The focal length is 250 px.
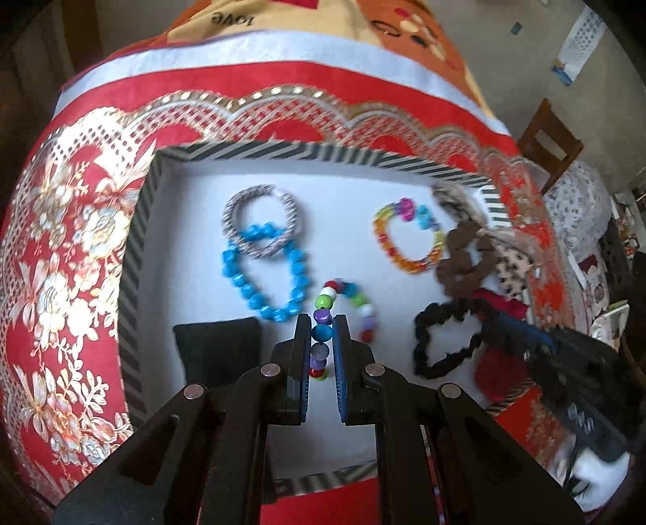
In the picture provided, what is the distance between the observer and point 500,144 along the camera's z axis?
298 mm

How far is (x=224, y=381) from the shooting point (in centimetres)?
10.7

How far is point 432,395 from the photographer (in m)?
0.07

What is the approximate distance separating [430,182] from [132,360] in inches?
11.29

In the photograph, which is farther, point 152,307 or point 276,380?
point 152,307

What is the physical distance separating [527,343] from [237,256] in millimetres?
197

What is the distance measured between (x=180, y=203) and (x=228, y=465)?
0.18m

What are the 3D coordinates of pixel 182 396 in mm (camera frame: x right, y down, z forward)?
(-42, 40, 61)

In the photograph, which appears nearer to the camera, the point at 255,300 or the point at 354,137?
the point at 255,300

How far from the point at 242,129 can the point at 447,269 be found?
0.21 m

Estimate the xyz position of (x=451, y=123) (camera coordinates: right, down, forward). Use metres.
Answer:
(0.169, -0.182, 0.250)

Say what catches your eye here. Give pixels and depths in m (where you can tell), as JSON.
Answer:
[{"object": "blue bead bracelet", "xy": [263, 279]}, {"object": "striped-rim tray", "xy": [259, 150], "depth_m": 0.168}, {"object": "mixed-colour bead bracelet", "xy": [347, 307]}]

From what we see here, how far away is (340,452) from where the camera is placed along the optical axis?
0.443 ft

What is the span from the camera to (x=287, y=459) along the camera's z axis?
126mm

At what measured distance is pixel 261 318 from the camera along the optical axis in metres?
0.15

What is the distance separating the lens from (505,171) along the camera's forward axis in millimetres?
294

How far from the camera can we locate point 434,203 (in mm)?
230

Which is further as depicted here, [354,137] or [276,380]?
[354,137]
